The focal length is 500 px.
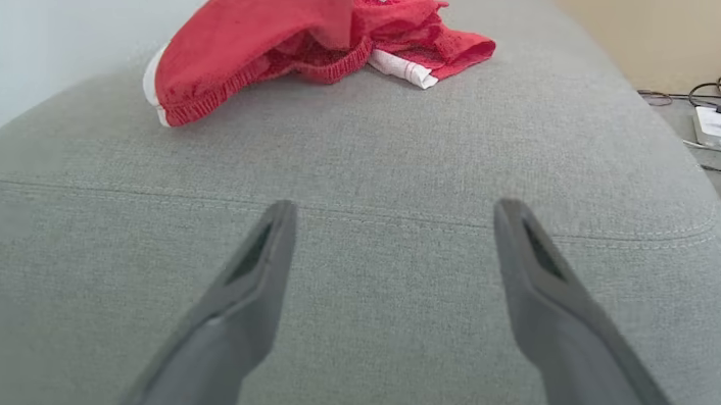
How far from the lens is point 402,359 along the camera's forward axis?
0.937 ft

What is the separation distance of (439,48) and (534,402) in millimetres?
263

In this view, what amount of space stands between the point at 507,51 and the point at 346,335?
28.6cm

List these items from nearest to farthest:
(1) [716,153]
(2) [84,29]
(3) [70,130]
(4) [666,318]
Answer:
(4) [666,318] < (3) [70,130] < (2) [84,29] < (1) [716,153]

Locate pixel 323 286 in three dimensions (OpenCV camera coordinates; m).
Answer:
(-0.020, 0.047, 0.286)

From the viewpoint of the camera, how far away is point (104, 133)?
33.5cm

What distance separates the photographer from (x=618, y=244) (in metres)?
0.267

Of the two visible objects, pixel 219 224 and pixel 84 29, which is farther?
pixel 84 29

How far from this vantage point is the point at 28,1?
0.478 meters

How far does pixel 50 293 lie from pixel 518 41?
42.4 centimetres

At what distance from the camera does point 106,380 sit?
0.331 m

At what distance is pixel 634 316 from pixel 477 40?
0.235m

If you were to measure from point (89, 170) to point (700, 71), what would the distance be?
1.487 metres

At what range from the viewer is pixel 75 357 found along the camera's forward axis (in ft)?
1.075

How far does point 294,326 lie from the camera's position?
0.291 m

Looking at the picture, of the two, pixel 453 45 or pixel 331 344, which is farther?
pixel 453 45

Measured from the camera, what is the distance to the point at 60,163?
0.317 m

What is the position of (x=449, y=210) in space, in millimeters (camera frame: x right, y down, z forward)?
(51, 5, 285)

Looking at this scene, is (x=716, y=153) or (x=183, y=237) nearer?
(x=183, y=237)

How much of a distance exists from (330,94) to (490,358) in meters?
0.207

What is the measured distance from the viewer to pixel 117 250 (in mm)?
301

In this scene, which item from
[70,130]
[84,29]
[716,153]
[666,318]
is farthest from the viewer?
[716,153]

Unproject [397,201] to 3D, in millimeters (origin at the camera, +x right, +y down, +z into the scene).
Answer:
(22, 0, 290)
